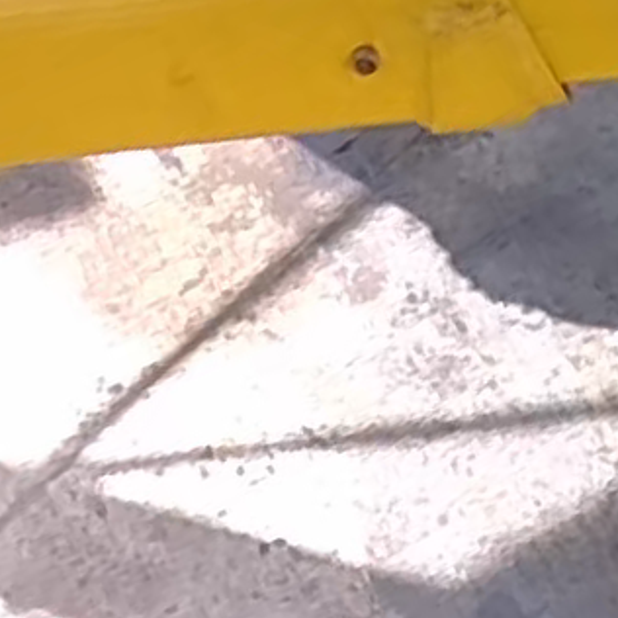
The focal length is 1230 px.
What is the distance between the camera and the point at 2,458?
181.8 centimetres

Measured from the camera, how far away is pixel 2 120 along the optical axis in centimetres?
60.2

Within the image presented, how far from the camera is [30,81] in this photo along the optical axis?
59.3 centimetres

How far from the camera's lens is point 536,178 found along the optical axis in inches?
82.71

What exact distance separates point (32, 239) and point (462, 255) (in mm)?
729

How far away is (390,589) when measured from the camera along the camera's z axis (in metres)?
1.653

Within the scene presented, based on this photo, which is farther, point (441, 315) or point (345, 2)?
point (441, 315)

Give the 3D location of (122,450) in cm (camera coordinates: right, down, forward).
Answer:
(-27.8, 21.1, 182.4)

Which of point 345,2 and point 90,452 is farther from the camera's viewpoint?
point 90,452

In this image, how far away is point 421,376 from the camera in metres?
1.860

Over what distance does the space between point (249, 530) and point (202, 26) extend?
1.232 metres

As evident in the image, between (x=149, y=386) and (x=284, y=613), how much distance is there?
0.441 meters

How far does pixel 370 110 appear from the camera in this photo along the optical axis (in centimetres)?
61.2

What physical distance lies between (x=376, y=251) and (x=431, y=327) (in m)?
0.177

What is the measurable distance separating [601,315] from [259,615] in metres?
0.714

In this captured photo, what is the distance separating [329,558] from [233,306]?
48.4 cm

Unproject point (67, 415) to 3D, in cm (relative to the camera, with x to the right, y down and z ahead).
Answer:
(-36.5, 16.1, 185.5)

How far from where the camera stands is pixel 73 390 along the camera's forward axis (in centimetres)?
187.9

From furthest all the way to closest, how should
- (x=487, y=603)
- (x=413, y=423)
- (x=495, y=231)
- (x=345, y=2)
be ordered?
(x=495, y=231) → (x=413, y=423) → (x=487, y=603) → (x=345, y=2)

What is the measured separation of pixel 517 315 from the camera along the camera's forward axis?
192.4 centimetres

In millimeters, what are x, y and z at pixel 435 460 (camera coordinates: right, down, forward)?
(182, 219, 1767)

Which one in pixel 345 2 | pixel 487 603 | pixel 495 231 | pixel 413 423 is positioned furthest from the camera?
pixel 495 231
